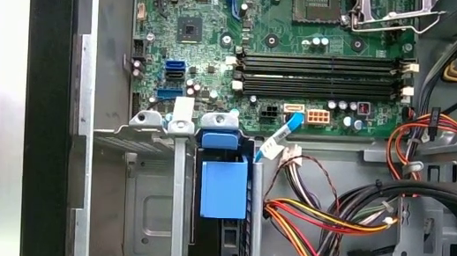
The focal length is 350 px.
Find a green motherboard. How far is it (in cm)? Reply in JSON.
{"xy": [271, 10], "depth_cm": 30.5}
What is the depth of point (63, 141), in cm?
14.7
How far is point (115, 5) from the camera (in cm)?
25.8
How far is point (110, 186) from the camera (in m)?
0.27
